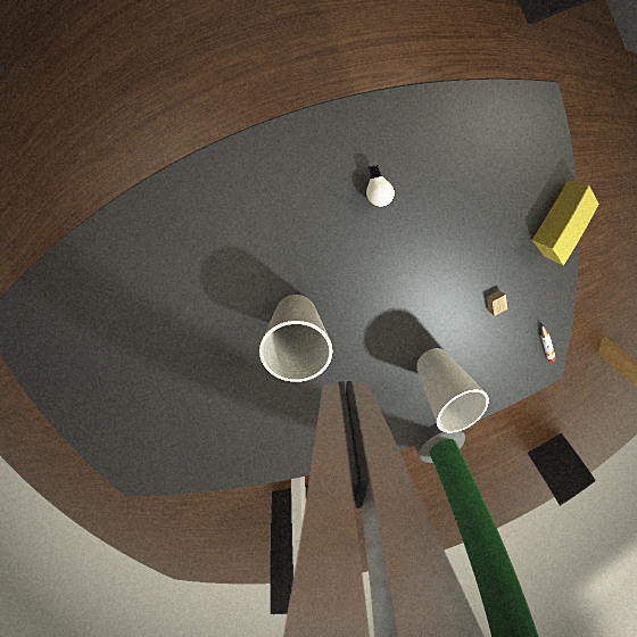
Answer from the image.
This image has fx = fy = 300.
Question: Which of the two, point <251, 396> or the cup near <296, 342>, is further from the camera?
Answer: point <251, 396>

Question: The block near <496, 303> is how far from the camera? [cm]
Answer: 33.1

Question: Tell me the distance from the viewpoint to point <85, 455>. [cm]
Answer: 45.2

